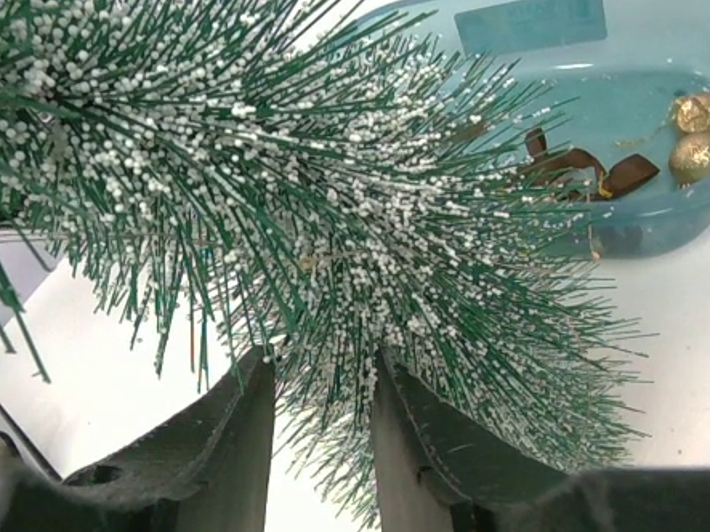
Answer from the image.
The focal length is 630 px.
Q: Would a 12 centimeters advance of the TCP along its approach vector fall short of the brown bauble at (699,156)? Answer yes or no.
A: Yes
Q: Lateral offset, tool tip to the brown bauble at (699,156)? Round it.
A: 0.25 meters to the right
